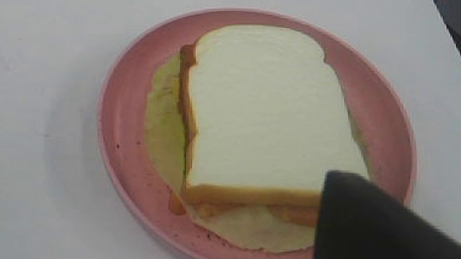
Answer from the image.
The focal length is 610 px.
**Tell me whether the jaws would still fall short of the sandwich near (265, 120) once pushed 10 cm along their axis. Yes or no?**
yes

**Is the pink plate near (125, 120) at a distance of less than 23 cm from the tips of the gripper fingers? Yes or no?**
no

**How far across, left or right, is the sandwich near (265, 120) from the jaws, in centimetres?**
right by 8.0 cm

